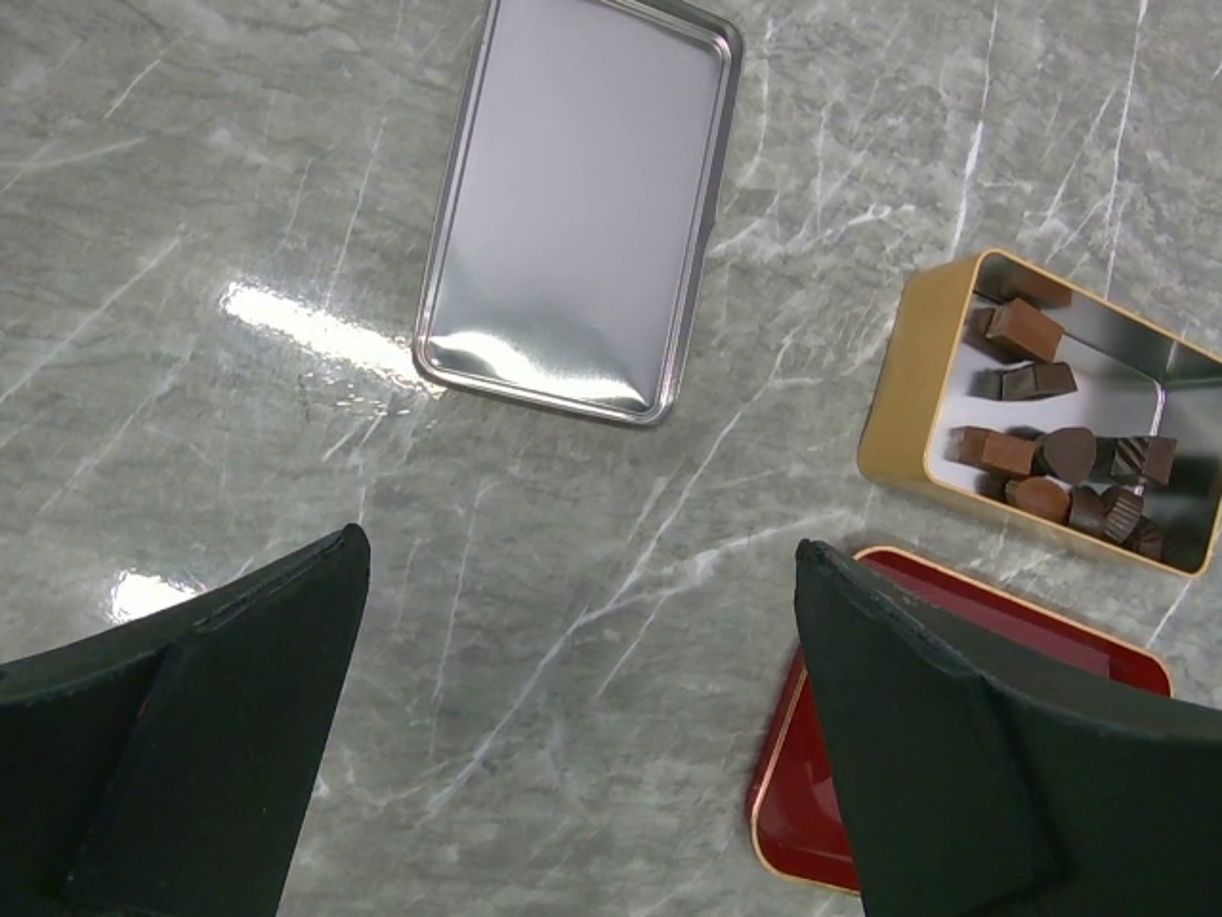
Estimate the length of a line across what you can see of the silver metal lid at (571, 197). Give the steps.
Actual span ≈ 12.4 cm
Edge pixels: (446, 171), (712, 226)
Apparent span = sqrt((712 - 446)^2 + (226 - 171)^2) = 272 px
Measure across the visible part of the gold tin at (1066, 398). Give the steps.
Actual span ≈ 11.7 cm
Edge pixels: (1025, 519), (1100, 298)
Apparent span = sqrt((1100 - 1025)^2 + (519 - 298)^2) = 233 px
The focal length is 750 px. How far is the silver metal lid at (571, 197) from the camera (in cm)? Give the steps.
Distance = focal length * actual span / apparent span = 750 * 12.4 / 272 = 34.2 cm
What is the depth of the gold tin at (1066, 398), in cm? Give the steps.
Distance = focal length * actual span / apparent span = 750 * 11.7 / 233 = 37.7 cm
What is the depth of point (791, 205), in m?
0.368
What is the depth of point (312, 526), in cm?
31.0
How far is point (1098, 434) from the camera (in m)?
0.427
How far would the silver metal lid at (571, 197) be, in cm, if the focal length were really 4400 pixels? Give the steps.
Distance = focal length * actual span / apparent span = 4400 * 12.4 / 272 = 200.6 cm
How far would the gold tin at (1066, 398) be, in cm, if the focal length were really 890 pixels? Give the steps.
Distance = focal length * actual span / apparent span = 890 * 11.7 / 233 = 44.7 cm
